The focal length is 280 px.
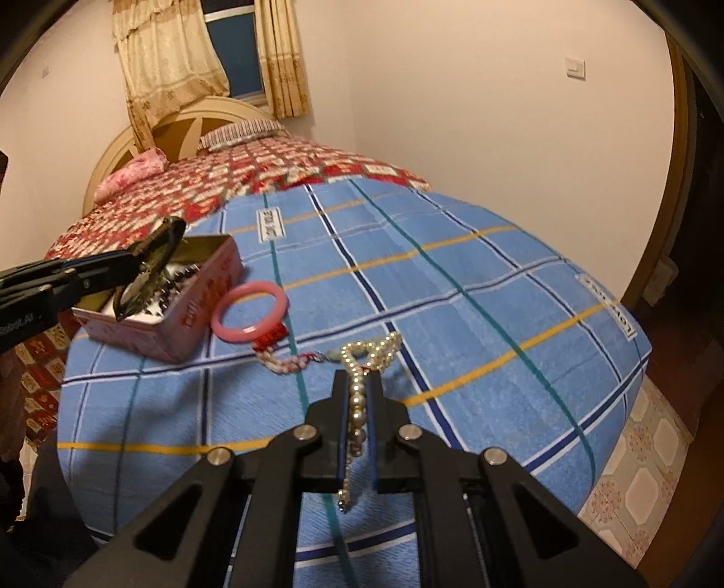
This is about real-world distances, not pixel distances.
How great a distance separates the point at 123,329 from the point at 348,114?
8.622ft

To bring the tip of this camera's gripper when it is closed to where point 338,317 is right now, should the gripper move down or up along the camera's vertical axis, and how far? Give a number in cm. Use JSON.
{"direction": "up", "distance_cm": 2.9}

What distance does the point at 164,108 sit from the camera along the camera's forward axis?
131.5 cm

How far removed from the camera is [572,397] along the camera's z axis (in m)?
0.137

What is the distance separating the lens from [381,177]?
579 mm

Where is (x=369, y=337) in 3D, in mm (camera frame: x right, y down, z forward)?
(13, 22, 213)

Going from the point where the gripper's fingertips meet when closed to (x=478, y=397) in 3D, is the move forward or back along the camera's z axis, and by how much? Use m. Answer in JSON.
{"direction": "forward", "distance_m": 0.032}

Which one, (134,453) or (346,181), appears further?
(346,181)

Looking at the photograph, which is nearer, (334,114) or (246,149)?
(246,149)

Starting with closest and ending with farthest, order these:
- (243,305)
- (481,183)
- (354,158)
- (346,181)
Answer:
(243,305)
(346,181)
(354,158)
(481,183)

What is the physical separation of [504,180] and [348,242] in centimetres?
120.2

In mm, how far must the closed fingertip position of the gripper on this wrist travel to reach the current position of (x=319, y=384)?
65

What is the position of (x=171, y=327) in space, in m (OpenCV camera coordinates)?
(-0.150, 0.015, 0.195)

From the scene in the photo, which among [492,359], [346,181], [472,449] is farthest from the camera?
[346,181]

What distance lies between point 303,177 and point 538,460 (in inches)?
23.58

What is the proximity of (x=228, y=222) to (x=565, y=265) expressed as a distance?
46.7 cm

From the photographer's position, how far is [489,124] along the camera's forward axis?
39.29 inches

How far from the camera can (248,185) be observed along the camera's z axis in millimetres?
558

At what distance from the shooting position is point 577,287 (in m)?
0.214

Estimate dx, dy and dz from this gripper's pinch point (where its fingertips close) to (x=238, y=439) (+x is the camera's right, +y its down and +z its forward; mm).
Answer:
(-76, 49, 28)

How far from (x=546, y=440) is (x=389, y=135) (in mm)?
2147

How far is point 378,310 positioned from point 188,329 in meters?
0.170

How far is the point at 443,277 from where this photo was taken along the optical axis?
255 mm

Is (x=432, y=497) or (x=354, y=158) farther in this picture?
(x=354, y=158)

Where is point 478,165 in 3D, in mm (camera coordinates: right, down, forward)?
(655, -745, 1193)

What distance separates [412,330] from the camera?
0.213 metres

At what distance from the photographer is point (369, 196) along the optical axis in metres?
0.410
